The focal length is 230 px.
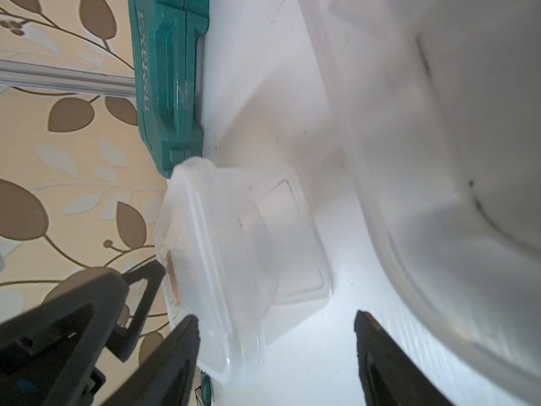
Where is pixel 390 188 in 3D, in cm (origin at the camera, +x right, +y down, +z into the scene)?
(6.0, -0.7, 11.3)

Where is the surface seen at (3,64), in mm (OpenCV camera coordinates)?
(-542, -261, 462)

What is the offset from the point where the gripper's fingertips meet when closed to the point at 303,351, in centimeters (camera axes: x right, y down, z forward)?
(2.5, 6.3, 9.0)

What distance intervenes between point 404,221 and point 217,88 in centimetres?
23.2

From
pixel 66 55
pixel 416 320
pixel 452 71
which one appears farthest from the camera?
pixel 66 55

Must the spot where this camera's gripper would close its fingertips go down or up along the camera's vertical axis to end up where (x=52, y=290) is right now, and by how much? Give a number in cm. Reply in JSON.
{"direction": "down", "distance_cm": 11.8}

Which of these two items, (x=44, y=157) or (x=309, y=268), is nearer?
(x=309, y=268)

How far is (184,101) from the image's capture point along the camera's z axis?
0.887 ft

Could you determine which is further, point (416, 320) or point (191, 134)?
point (191, 134)

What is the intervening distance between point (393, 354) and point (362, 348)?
0.024 metres

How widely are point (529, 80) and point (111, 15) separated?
22.87 inches

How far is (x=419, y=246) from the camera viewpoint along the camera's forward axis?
0.106 m

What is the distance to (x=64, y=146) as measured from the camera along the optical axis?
1.709 feet

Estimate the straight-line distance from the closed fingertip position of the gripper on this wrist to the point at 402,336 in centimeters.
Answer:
7.2

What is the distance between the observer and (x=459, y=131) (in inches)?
3.50

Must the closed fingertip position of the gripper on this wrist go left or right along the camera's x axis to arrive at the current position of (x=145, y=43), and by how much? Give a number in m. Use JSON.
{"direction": "left", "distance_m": 0.158}

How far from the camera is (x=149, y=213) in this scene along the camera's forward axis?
59.1 cm

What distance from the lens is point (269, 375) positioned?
0.235 metres

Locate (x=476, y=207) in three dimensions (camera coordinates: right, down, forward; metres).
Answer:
(0.080, 0.002, 0.088)

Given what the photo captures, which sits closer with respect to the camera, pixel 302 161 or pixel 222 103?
pixel 302 161

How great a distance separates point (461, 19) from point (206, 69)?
256 millimetres

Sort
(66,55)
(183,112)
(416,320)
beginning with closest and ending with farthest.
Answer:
(416,320) → (183,112) → (66,55)

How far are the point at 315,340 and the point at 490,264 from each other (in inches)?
4.89

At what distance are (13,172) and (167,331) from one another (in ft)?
1.509

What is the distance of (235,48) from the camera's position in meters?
0.213

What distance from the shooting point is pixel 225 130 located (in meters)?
0.250

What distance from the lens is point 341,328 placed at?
150 millimetres
